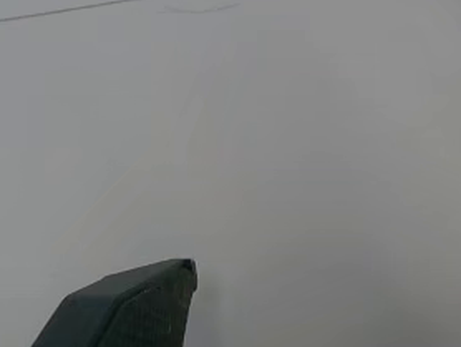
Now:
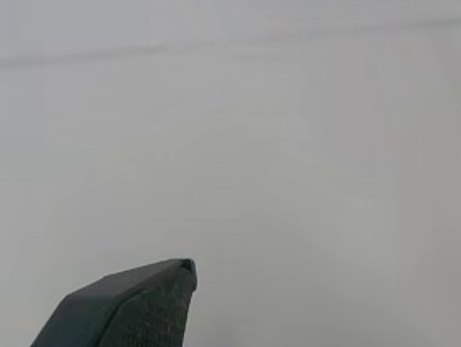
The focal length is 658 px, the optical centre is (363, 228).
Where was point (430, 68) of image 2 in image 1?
[437, 10]
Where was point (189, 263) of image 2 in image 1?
on the gripper
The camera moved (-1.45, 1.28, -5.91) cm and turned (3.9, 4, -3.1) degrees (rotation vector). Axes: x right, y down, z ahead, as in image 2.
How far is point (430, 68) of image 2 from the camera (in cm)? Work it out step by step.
In image 1: (437, 10)
Lens distortion: small
With the camera's turn undone = (437, 10) rotated by (-3.9, -4, 3.1) degrees = (400, 63)
Disparity in x = 400 − 430 = -30 px
Pixels from centre = 400 − 363 = 37 px
Depth = (focal length × move right − pixels from centre × move ahead) ÷ disparity = (658 × (-1.45) − 37 × (-5.91)) ÷ (-30) = (-954.1 − (-218.67)) ÷ (-30) = -735.43 ÷ (-30) = 24.5 cm
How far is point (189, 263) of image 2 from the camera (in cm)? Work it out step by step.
In image 1: it moves with the camera, so can't triangulate
Depth ≈ 10.1 cm
